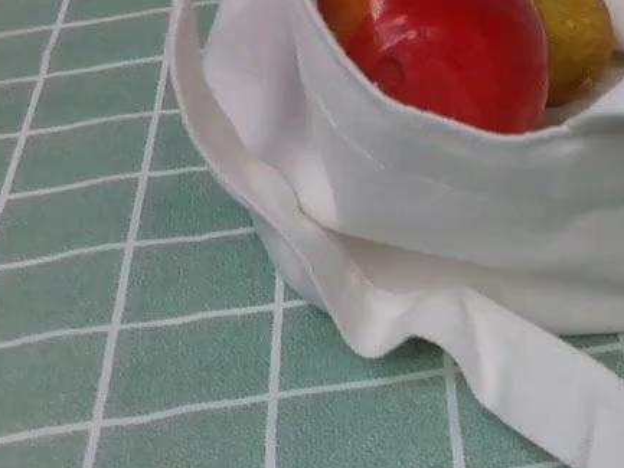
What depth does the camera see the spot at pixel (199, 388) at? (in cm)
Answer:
35.5 centimeters
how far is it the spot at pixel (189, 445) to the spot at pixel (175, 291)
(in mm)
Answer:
63 millimeters
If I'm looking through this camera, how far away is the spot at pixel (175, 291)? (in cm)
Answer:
38.9 centimeters
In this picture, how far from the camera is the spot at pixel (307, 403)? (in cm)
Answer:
34.1 centimeters
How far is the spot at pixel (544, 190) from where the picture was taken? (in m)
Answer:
0.286 meters
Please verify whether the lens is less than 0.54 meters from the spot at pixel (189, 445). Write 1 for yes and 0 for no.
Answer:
1
